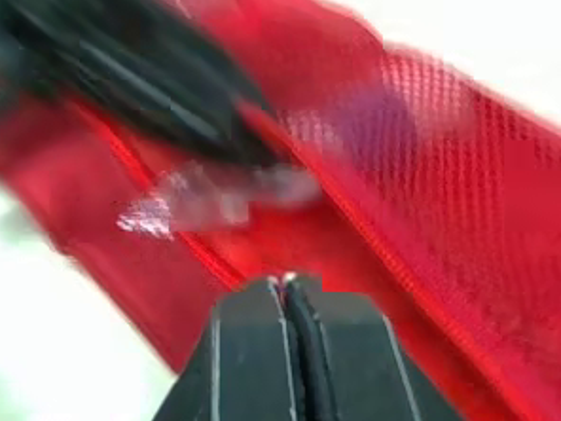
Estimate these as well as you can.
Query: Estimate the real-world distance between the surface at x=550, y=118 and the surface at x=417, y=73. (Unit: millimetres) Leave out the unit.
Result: 55
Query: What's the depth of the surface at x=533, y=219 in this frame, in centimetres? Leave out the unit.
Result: 24
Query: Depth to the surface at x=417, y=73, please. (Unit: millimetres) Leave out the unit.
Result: 282
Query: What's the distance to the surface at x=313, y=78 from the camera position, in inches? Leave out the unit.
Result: 11
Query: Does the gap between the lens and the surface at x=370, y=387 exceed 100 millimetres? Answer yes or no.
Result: no
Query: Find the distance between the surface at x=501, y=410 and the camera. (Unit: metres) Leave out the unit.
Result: 0.18
